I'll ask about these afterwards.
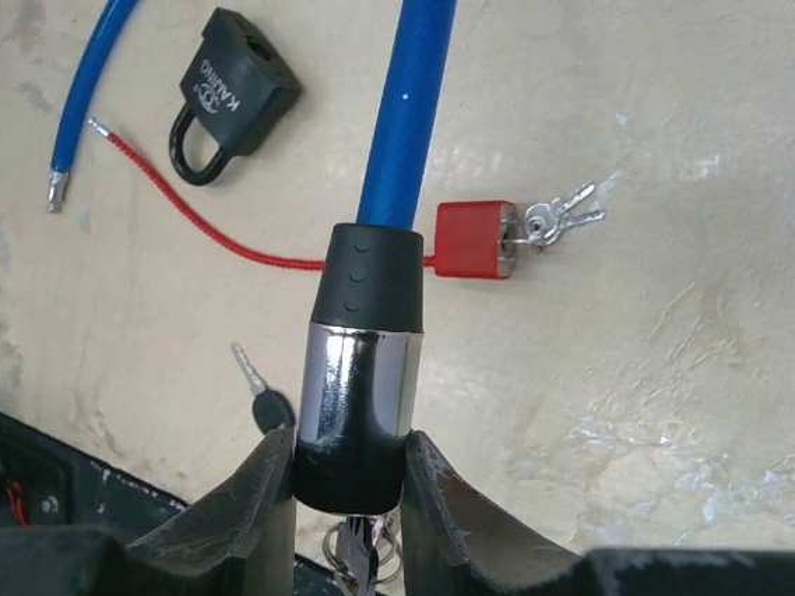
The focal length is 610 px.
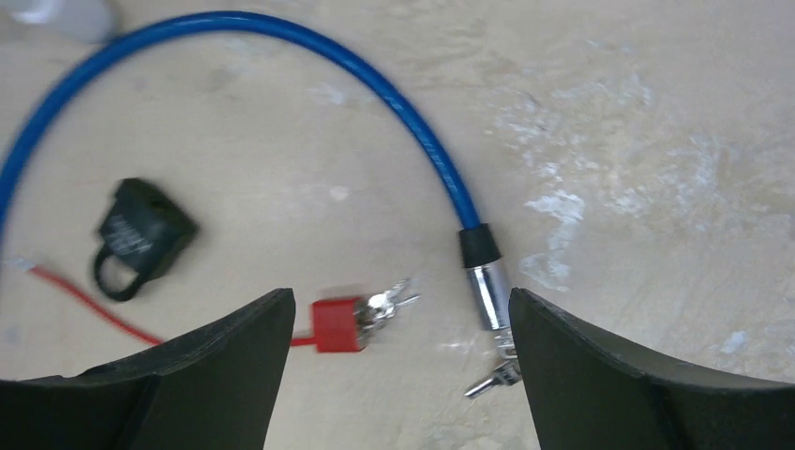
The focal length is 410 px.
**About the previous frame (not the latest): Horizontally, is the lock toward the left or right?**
Left

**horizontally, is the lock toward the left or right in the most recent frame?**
Left

